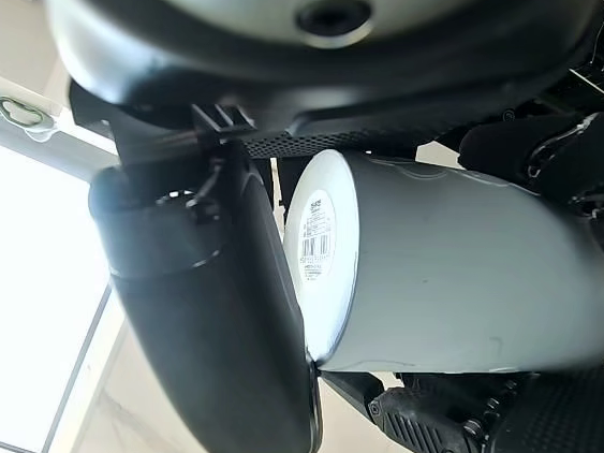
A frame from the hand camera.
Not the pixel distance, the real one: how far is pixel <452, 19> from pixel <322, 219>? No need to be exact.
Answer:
About 6 centimetres, straight-line.
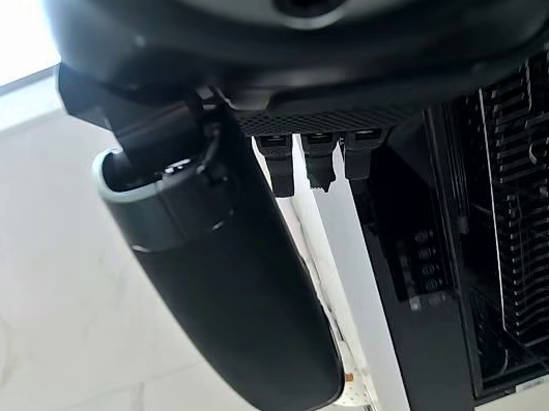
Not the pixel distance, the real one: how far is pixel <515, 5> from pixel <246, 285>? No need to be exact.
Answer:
About 7 centimetres, straight-line.
